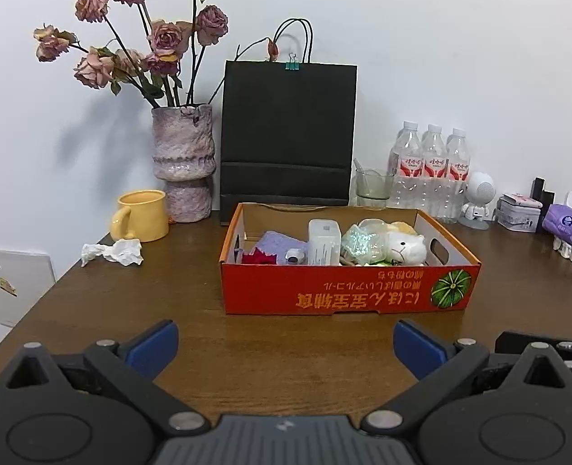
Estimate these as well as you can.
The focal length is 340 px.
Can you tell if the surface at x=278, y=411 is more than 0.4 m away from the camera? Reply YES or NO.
NO
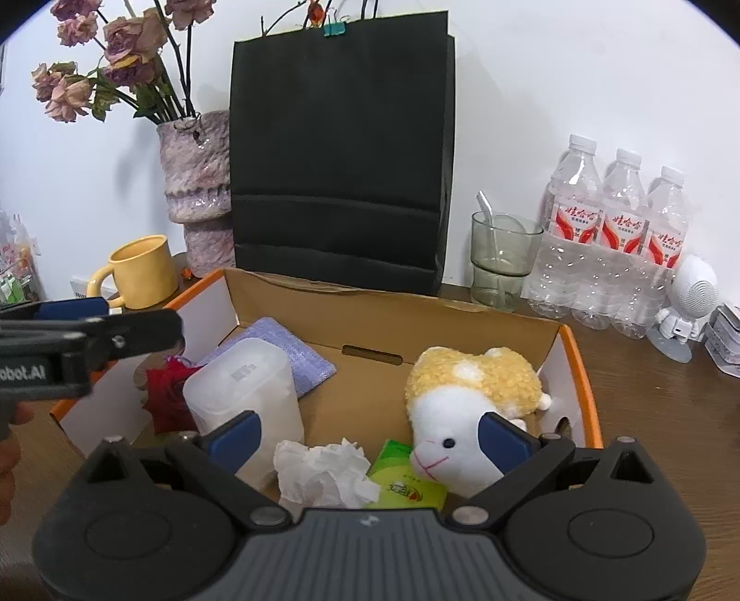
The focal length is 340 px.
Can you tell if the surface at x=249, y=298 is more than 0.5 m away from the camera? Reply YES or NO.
NO
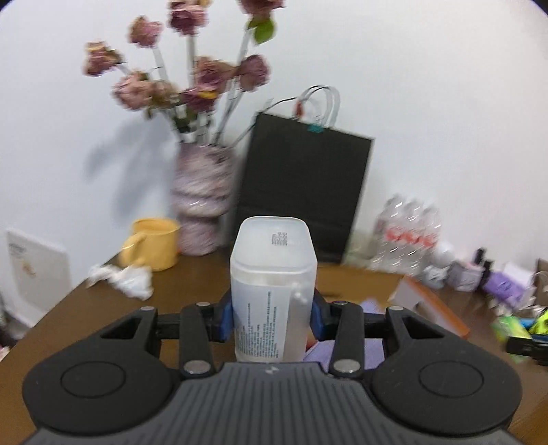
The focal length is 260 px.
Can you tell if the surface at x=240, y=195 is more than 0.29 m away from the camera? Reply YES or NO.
YES
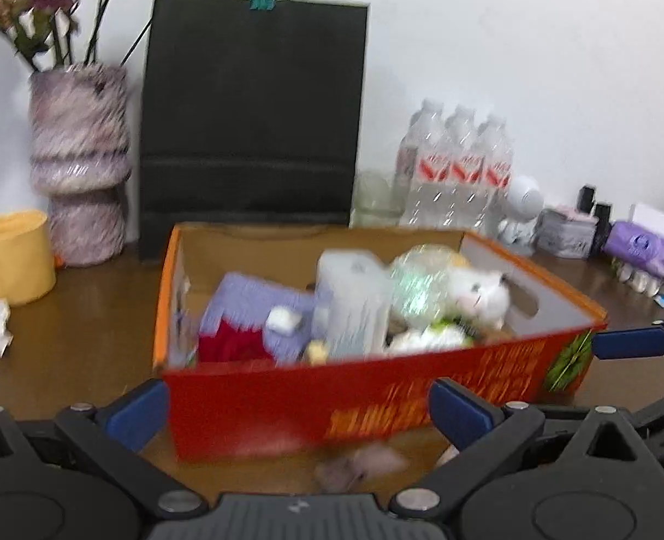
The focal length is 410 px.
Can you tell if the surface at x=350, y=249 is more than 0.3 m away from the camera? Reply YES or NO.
YES
